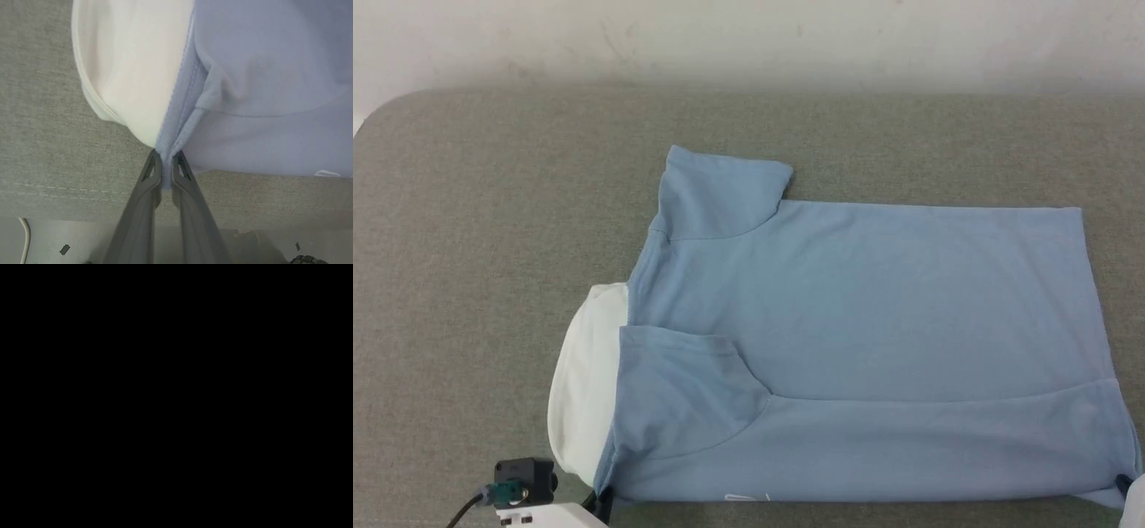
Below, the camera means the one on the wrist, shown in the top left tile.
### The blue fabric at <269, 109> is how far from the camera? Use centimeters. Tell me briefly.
Depth: 12 centimeters.

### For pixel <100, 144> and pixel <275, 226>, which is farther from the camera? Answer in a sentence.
I'd go with pixel <275, 226>.

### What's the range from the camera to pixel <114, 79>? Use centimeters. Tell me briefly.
Depth: 10 centimeters.

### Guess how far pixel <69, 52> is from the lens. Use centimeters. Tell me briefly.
Roughly 10 centimeters.

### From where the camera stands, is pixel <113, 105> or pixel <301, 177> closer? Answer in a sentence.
The nearer one is pixel <113, 105>.

